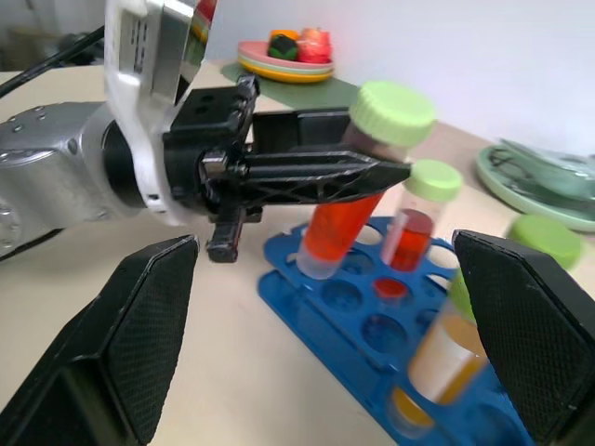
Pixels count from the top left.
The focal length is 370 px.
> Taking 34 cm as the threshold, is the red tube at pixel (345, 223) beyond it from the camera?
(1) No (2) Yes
1
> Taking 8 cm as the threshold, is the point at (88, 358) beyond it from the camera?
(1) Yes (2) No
2
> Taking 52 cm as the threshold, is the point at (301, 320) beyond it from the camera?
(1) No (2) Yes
1
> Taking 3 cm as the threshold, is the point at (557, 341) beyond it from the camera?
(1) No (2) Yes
2
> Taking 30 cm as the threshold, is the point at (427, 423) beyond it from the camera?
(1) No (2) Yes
1
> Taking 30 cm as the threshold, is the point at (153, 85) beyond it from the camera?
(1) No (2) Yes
1
